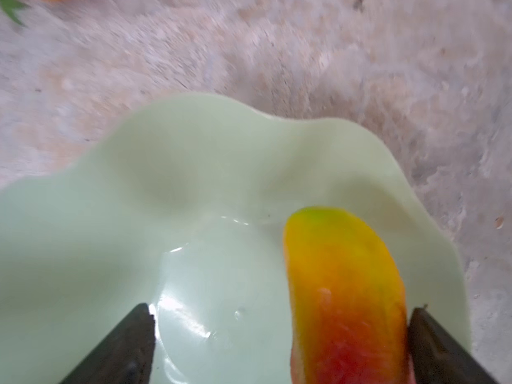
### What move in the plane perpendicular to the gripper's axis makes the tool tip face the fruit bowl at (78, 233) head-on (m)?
left 0.092 m, then up 0.006 m

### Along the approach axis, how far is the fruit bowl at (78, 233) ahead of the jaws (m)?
around 0.035 m

